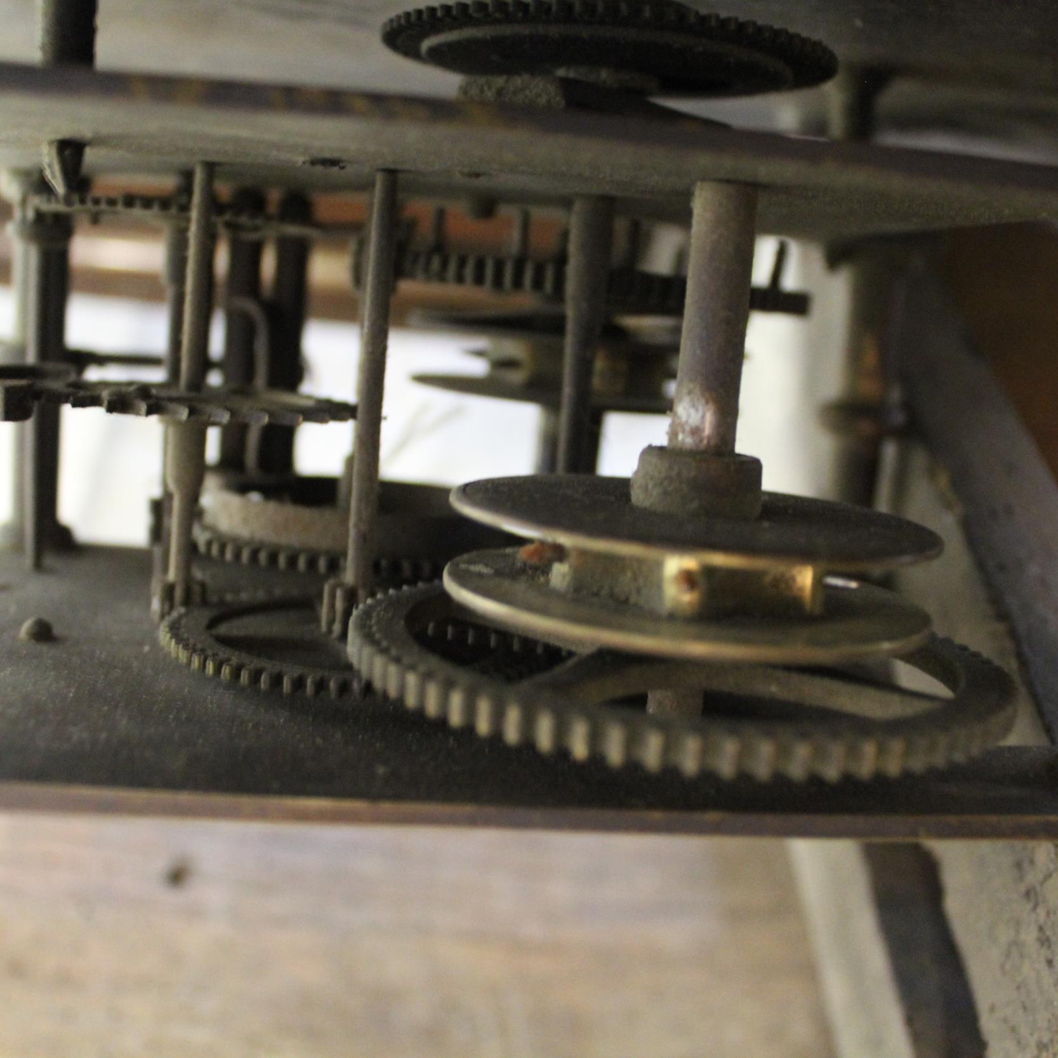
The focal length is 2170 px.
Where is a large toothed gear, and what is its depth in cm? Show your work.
Location: (692, 746)
Endpoints: (349, 655), (1001, 736)
Span in the image = sqrt((1001 - 349)^2 + (736 - 655)^2) = 657 px
True span ≈ 6.0 cm
Depth = focal length * true span / span in the image = 2170 * 6.0 / 657 = 19.8 cm
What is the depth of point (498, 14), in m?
0.228
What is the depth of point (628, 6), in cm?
22.5
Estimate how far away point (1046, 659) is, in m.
0.270
